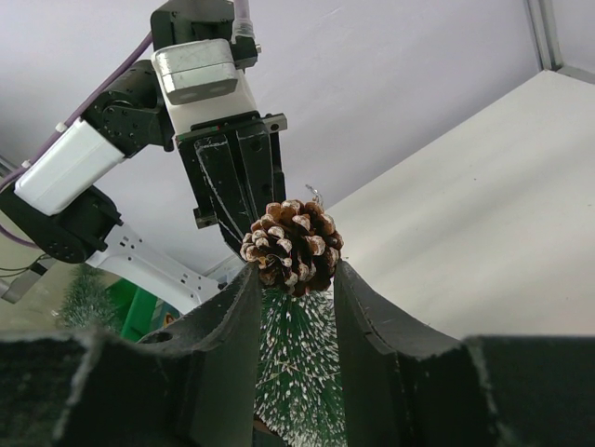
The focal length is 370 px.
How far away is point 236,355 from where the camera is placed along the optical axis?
0.08m

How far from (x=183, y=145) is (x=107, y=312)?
2.215ft

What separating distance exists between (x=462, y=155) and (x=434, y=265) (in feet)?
0.87

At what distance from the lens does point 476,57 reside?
0.74 metres

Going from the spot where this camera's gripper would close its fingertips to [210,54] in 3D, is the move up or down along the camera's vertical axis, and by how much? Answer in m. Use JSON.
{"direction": "up", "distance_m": 0.119}

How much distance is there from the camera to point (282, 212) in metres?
0.15

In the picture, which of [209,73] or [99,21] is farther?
[99,21]

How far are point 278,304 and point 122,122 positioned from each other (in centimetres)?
23.6

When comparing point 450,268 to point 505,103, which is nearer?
point 450,268

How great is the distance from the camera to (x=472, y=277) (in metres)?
0.53

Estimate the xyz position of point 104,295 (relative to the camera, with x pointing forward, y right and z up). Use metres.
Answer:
(0.830, -0.453, -0.160)

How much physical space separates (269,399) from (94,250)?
371 mm

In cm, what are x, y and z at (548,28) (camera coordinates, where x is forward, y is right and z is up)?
(70.0, 48.0, 38.4)

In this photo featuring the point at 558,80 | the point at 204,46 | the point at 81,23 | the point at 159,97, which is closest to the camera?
the point at 204,46

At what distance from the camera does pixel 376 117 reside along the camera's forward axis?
0.79 meters

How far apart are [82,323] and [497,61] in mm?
1005

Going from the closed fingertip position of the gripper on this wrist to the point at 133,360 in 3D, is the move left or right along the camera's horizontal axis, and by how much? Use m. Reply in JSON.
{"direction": "left", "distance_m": 0.017}

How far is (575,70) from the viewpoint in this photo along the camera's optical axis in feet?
2.32

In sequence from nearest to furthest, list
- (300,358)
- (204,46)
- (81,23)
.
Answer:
1. (204,46)
2. (300,358)
3. (81,23)

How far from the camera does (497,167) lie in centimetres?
64.5

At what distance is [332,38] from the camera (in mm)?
684

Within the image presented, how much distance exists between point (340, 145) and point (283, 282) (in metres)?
0.71

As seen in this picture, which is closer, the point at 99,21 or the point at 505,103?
the point at 99,21

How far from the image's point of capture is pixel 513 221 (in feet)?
1.82

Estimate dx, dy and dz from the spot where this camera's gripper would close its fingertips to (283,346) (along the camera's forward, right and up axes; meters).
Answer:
(0.083, -0.011, -0.060)

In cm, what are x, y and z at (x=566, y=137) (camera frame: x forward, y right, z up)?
(60.1, 44.3, 14.8)

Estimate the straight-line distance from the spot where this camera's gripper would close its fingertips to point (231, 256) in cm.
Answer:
82.5
